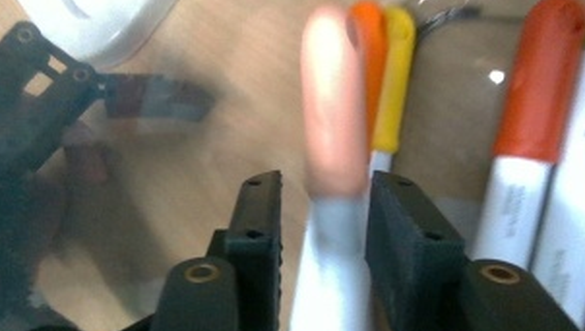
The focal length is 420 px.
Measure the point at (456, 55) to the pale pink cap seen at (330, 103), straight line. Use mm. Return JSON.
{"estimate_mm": 58}
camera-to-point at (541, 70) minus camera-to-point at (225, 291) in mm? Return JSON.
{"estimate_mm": 52}
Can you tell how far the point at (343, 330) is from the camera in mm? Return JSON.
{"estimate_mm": 126}
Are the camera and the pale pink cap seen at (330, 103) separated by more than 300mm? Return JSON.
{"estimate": false}
